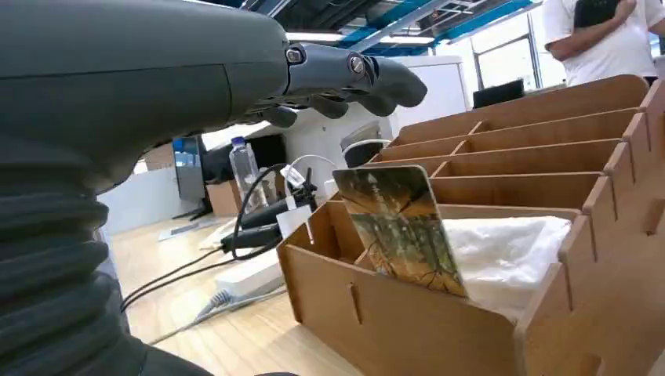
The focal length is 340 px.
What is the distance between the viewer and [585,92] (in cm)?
18.9

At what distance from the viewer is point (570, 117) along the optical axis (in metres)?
0.179

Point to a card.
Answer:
[400, 231]

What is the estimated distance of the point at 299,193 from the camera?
0.452m

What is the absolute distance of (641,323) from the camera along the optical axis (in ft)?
0.495

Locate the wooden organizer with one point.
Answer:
(439,329)

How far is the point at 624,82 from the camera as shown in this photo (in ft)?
0.568

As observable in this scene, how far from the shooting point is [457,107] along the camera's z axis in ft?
1.862

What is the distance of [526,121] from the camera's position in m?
0.218

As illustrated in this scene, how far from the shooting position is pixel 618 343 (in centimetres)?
13.8
